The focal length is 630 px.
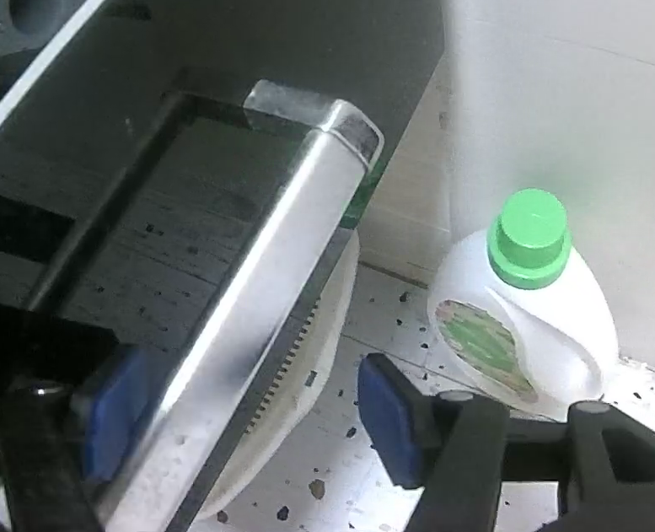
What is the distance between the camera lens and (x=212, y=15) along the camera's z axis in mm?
131

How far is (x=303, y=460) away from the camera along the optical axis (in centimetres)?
62.3

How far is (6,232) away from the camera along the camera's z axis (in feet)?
0.32

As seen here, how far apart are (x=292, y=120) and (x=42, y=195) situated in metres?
0.06

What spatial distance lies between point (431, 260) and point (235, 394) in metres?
0.50

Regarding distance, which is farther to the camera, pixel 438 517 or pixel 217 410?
pixel 217 410

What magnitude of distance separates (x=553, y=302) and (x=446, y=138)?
141 mm

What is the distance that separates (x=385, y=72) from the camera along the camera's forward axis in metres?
0.23

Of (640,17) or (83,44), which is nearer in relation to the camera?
(83,44)

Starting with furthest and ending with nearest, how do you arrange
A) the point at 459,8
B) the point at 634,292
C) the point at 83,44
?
the point at 634,292 → the point at 459,8 → the point at 83,44

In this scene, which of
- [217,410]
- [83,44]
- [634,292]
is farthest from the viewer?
[634,292]

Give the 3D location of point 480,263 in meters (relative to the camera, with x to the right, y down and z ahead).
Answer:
(0.113, -0.001, 0.456)

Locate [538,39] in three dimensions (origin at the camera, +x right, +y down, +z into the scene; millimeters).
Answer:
(119, -122, 317)

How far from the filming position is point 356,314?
689 mm

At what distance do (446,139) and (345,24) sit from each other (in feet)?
0.87

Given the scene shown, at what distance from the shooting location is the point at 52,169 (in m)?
0.10

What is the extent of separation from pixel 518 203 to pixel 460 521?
0.36 metres

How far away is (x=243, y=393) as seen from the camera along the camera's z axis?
0.13 m

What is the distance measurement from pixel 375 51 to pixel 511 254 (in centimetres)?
23.0

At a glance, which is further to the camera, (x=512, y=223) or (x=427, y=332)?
(x=427, y=332)

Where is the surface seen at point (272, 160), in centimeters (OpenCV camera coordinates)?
(-1.3, -2.4, 14.4)

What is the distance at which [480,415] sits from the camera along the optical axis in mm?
93

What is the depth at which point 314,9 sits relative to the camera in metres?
0.17
